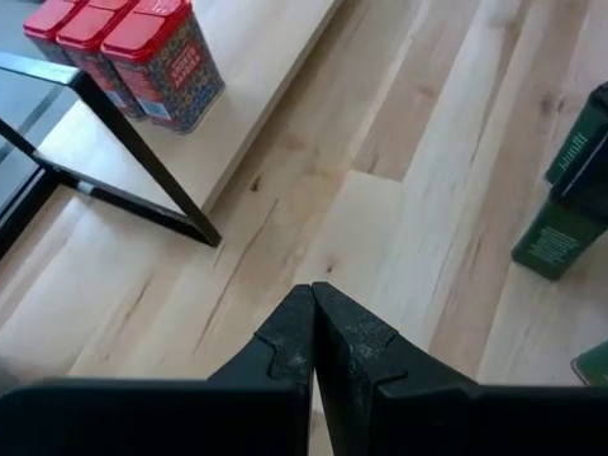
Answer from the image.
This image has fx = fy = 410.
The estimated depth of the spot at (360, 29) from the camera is 426 millimetres.
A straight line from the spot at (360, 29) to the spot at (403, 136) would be 148 millimetres long.
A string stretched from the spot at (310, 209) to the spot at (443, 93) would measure 158 millimetres.
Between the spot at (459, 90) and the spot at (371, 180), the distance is 116 millimetres.
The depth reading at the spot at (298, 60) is 361 millimetres.
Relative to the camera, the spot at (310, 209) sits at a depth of 334 millimetres.
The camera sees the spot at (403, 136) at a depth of 353 millimetres.
